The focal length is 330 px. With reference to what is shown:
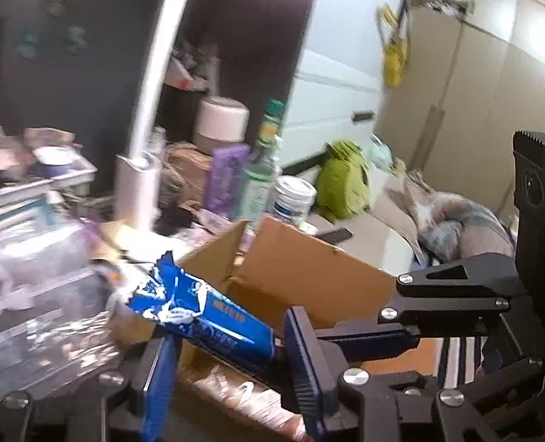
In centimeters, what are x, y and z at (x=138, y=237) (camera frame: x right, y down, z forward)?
(-19.5, 2.5, 45.7)

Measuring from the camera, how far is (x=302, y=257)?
12.16 inches

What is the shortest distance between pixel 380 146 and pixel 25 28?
2.30 meters

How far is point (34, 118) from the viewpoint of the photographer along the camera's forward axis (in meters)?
0.39

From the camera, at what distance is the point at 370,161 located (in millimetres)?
2125

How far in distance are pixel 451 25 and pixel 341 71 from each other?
1.77 meters

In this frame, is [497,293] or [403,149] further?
[403,149]

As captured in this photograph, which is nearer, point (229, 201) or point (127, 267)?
point (127, 267)

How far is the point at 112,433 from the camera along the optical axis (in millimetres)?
59

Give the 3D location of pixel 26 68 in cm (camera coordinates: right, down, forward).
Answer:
(-34.5, -22.7, 34.2)

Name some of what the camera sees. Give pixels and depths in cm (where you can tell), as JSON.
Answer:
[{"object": "open cardboard box", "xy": [321, 275], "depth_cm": 30.4}, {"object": "clear plastic bag", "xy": [13, 296]}]

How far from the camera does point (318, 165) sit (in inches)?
47.91

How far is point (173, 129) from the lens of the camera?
0.60 metres

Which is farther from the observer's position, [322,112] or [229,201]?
[322,112]

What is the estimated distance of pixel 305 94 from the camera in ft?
3.01

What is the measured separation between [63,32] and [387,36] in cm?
205.1

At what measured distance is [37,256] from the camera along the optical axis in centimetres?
27.8

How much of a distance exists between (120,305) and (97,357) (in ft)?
0.21
